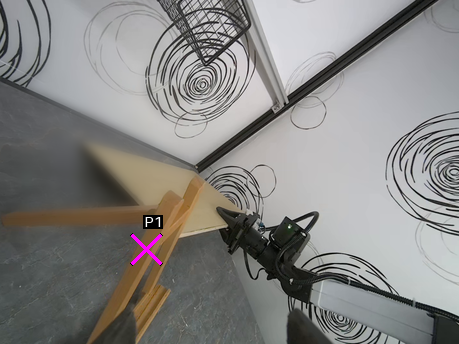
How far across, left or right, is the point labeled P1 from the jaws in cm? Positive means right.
-5.8

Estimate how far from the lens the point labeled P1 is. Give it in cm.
19.2

